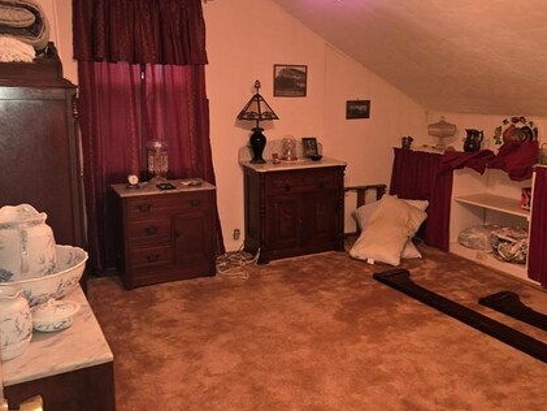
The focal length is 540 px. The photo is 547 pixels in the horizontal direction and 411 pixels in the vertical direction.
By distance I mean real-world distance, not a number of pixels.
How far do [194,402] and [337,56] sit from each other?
3604 millimetres

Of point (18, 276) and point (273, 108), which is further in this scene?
point (273, 108)

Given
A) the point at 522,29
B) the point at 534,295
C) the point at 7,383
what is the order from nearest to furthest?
1. the point at 7,383
2. the point at 522,29
3. the point at 534,295

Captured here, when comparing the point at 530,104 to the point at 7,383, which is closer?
the point at 7,383

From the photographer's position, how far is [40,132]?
1903 millimetres

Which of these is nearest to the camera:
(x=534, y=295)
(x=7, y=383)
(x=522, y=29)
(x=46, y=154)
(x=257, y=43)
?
(x=7, y=383)

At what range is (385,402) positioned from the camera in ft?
8.61

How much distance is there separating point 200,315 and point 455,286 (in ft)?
6.35

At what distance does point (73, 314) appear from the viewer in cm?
159

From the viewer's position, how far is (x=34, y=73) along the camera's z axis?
1.89m

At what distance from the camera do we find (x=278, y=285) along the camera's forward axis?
13.7 ft

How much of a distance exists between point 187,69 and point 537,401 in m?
3.50

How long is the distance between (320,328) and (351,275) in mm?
1025

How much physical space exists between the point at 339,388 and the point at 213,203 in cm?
204

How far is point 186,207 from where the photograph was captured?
425cm

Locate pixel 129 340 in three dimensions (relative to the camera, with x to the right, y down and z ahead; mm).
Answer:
(-875, 821, 3363)

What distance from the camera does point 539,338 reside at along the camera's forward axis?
3203mm

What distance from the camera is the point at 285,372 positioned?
293 cm

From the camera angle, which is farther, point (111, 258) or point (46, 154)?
point (111, 258)

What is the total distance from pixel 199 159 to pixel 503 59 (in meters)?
2.56

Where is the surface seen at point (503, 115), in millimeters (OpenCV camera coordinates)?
(2061, -809, 4652)

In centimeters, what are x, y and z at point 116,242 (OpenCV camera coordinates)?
(-125, 30, 440)

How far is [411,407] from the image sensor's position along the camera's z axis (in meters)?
2.57
